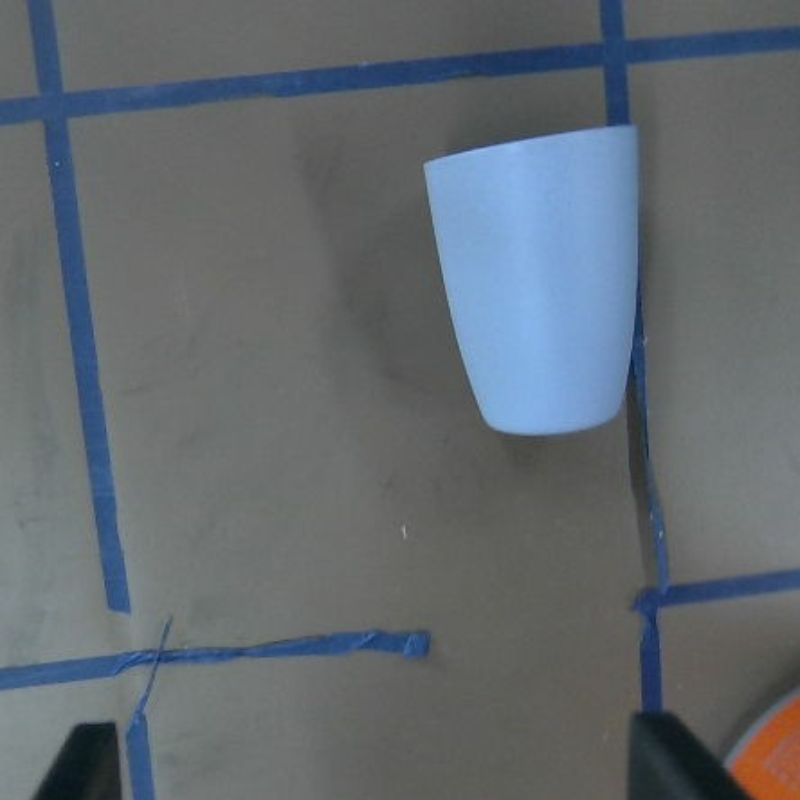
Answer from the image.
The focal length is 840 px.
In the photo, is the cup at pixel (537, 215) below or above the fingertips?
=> Above
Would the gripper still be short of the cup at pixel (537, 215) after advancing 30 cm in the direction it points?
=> Nope
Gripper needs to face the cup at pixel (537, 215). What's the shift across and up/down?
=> 6.6 cm to the right, 12.0 cm up
